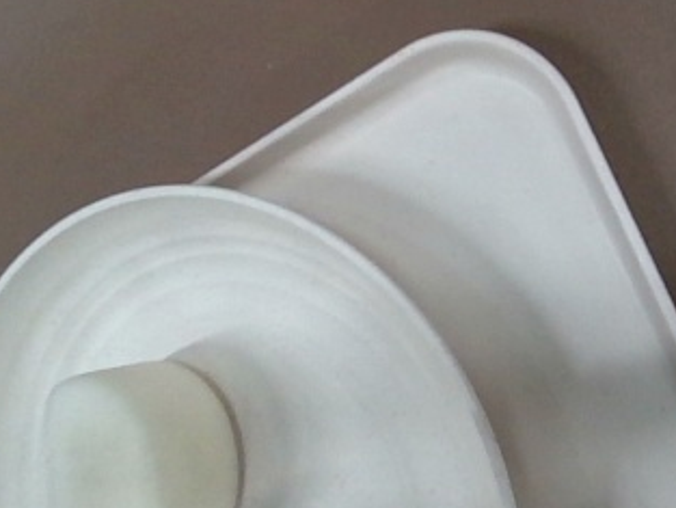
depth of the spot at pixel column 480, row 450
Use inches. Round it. Roughly 9 inches.
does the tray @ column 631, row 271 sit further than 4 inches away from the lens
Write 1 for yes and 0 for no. 1
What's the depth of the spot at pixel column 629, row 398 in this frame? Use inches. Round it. The depth is 8 inches.
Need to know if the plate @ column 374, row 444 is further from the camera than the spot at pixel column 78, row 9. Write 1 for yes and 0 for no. 0
